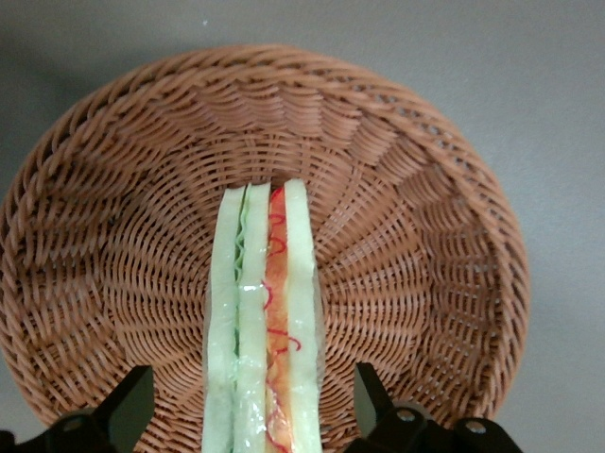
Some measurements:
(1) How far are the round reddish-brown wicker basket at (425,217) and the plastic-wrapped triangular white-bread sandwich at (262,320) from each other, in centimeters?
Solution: roughly 12 cm
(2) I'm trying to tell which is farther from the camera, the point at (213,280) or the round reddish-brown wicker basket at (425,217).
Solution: the round reddish-brown wicker basket at (425,217)
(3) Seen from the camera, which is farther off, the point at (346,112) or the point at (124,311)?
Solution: the point at (124,311)
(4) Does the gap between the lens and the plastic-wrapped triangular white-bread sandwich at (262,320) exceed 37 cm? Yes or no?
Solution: no
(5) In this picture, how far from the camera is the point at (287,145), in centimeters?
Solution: roughly 21 cm
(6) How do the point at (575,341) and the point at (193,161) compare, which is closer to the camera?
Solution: the point at (193,161)
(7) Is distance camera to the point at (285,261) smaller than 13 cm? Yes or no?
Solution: no
